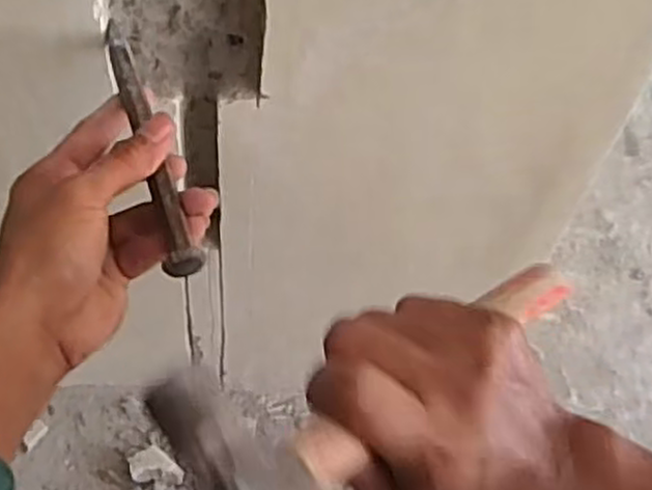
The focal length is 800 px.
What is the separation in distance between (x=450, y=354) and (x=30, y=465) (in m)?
0.567

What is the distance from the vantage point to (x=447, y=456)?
0.996 ft

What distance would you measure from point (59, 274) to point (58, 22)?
0.166 meters

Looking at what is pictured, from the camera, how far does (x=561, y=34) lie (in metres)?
0.481

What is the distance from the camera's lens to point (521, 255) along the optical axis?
0.637m

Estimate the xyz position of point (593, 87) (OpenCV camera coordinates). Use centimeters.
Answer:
(15.1, -9.1, 51.4)

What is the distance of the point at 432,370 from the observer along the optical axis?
1.045 ft

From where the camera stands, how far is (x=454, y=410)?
12.24 inches

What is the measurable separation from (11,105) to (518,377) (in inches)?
13.25

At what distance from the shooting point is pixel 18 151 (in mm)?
507

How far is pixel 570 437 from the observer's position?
1.202 feet

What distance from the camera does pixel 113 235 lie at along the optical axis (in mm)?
403

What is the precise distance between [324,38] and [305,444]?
0.264m

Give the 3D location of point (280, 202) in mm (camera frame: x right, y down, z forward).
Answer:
(-36, -30, 587)

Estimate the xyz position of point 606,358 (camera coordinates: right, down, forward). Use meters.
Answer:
(0.281, 0.120, 0.896)

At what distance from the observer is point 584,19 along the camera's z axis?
0.476 m
